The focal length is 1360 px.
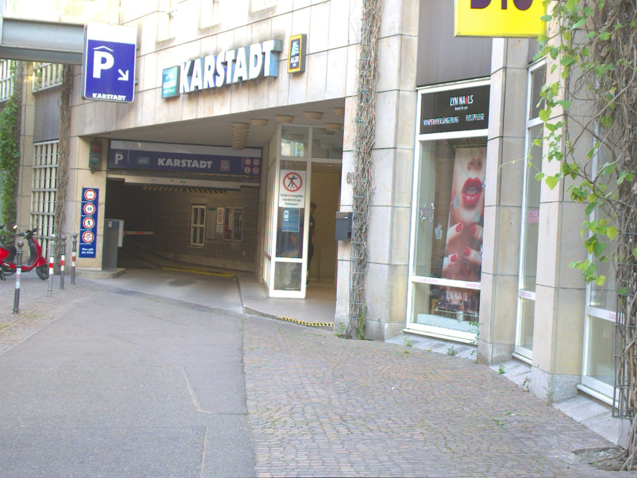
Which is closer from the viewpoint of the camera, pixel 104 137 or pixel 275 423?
pixel 275 423

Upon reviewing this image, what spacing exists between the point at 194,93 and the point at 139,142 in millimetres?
7666

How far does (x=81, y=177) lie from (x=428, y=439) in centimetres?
2339

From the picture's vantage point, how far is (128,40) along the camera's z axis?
1072 inches

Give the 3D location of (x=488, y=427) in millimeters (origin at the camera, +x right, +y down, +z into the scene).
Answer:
(1336, 1472, 10720)

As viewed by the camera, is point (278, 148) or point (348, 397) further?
point (278, 148)

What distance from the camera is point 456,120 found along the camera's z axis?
17.0 m

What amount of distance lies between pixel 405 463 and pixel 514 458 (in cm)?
85

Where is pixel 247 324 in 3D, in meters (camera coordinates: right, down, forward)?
(-1.04, 1.24, 20.15)

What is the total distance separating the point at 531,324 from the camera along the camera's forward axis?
577 inches

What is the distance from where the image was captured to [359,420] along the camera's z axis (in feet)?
34.7

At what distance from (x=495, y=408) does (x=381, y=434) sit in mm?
1895

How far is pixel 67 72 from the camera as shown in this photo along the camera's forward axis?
113 ft

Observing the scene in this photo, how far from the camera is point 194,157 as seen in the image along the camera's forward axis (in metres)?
32.0

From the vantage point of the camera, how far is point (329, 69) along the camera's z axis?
65.0ft

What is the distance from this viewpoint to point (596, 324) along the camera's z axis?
463 inches

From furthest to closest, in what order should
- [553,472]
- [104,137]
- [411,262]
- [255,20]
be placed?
[104,137]
[255,20]
[411,262]
[553,472]

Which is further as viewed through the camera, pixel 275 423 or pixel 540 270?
pixel 540 270

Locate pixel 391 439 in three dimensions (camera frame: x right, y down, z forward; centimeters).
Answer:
(52, 142, 978)

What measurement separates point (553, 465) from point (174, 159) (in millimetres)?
23864

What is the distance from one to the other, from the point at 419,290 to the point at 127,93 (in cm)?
1147

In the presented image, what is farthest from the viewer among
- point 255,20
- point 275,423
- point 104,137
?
point 104,137

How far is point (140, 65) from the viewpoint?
27.3 m
